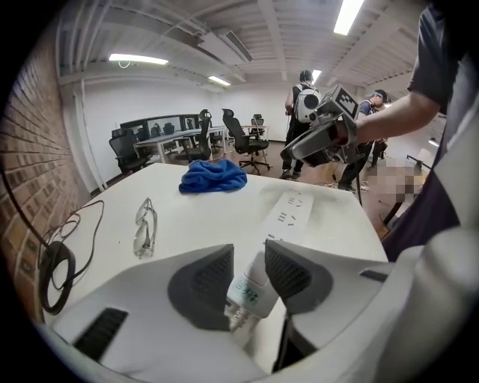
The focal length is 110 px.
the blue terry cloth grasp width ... 0.065 m
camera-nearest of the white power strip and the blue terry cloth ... the white power strip
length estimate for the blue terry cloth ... 0.152 m
